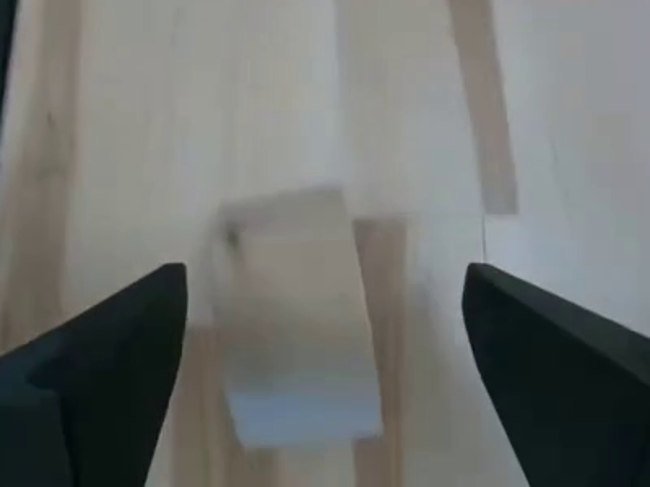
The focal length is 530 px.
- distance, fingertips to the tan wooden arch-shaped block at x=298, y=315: 0.5 inches
